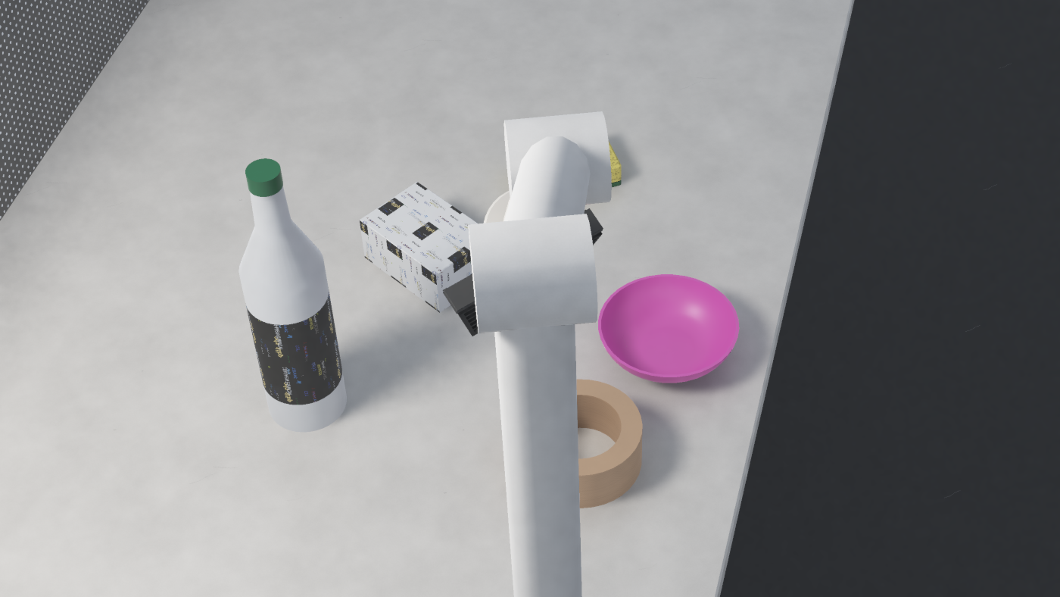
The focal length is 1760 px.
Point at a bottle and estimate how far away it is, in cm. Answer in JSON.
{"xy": [289, 311], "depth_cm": 156.0}
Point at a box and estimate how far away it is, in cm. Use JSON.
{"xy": [419, 243], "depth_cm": 177.3}
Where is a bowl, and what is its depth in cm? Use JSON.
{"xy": [668, 328], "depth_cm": 175.1}
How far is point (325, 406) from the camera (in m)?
1.664
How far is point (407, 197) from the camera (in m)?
1.821
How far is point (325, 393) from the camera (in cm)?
165.3
